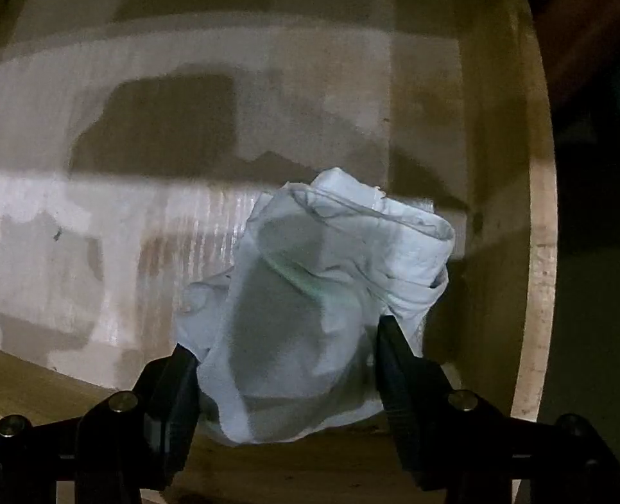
How far are the white underwear @ (327,302) and the surface at (115,130) from each other?
Answer: 6.2 inches.
Along the viewing direction, how far away is the white underwear @ (327,302)?
Answer: 4.2 inches.
From where the camera is, is the surface at (381,330) the more distant one compared to the surface at (555,103)? True or false?
Answer: False.
Which sits further from the lens, the surface at (318,191) or the surface at (18,353)?
Answer: The surface at (18,353).
Tell me the distance between the surface at (18,353) and the surface at (555,103).
Answer: 12.7 inches.
